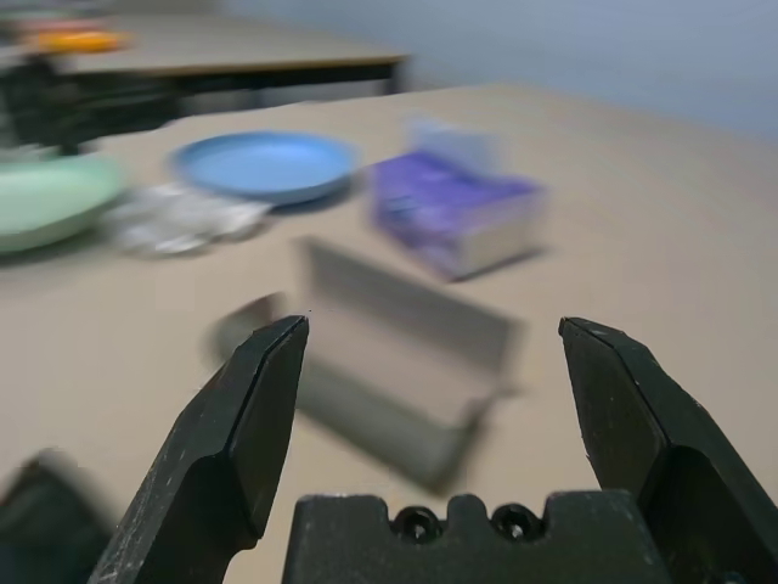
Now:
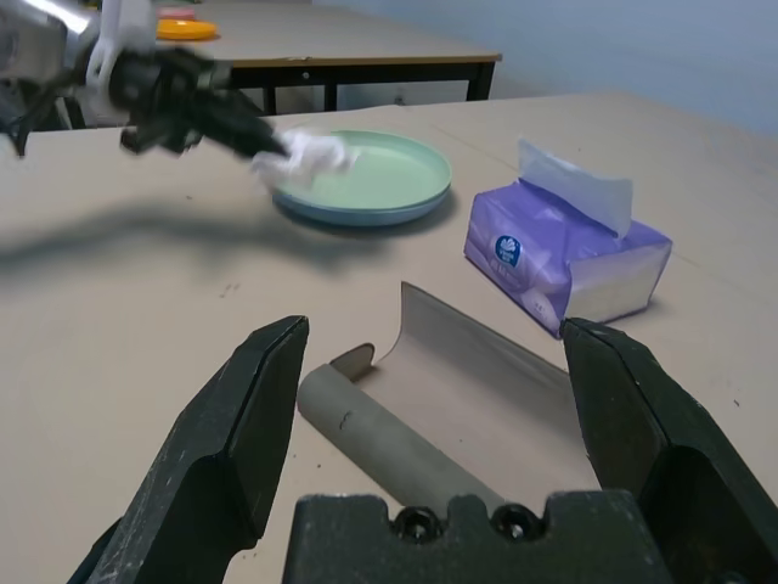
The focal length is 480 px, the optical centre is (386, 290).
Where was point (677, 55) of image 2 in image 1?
[565, 48]
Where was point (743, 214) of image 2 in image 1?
[619, 176]
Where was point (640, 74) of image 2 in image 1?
[535, 67]
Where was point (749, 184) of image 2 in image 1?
[625, 152]
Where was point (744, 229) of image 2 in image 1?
[619, 187]
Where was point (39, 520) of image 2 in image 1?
out of view
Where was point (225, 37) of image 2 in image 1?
[130, 47]
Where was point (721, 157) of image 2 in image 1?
[603, 132]
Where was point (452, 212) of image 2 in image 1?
[361, 187]
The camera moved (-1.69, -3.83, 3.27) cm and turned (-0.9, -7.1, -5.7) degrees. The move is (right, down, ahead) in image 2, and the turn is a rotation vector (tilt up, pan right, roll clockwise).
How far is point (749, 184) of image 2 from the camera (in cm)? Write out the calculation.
Match in image 1: (625, 152)
Lens distortion: small
Without the rotation = (625, 152) rotated by (0.9, 7.1, 5.7) degrees = (720, 162)
Shift in x = 720 - 749 = -29 px
Pixels from centre = 720 - 386 = 334 px
Depth = (focal length · move right - pixels from centre · move ahead) / shift = (480 · (-1.69) - 334 · 3.27) / (-29) = (-811.2 - 1092.18) / (-29) = -1903.38 / (-29) = 65.6 cm
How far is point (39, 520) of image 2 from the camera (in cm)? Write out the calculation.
Match in image 1: out of view, so can't triangulate
Estimated depth ≈ 19.6 cm
